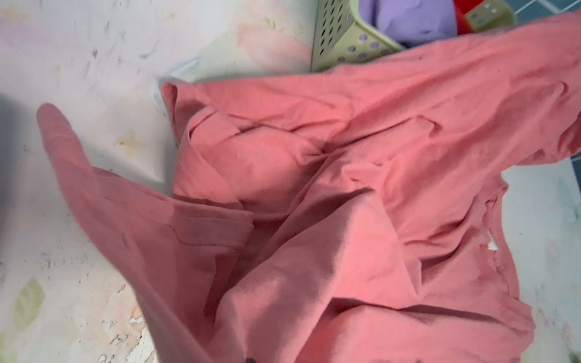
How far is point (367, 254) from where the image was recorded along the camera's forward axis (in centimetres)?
27.0

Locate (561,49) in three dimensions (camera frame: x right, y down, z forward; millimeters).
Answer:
(262, -121, 348)

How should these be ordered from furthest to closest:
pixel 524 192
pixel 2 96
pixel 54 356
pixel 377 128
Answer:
pixel 524 192 → pixel 377 128 → pixel 2 96 → pixel 54 356

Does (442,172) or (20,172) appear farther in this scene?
(442,172)

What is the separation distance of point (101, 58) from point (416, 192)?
339mm

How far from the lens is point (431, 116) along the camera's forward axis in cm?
33.2

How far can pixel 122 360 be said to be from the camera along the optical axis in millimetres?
180

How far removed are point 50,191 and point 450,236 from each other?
16.40 inches

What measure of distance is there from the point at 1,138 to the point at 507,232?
2.164ft

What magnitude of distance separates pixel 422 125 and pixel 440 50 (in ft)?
0.216

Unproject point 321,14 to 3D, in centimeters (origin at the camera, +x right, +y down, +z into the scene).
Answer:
(3.5, -19.8, 39.0)

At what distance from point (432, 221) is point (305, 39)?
0.259 meters

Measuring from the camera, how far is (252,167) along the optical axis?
0.263 meters

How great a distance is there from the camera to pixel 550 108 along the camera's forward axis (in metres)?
0.364

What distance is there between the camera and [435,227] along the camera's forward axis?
37.1 cm

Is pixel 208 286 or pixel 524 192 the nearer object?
pixel 208 286

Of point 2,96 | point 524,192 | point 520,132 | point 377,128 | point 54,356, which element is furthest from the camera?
point 524,192

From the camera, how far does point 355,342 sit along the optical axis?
0.817 ft

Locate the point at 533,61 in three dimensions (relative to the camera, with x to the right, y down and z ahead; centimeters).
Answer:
(23.8, -11.2, 34.7)

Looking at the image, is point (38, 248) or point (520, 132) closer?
point (38, 248)

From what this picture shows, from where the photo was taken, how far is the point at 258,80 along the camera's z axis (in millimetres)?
274

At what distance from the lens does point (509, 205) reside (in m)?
0.550

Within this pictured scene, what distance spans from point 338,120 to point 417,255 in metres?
0.176
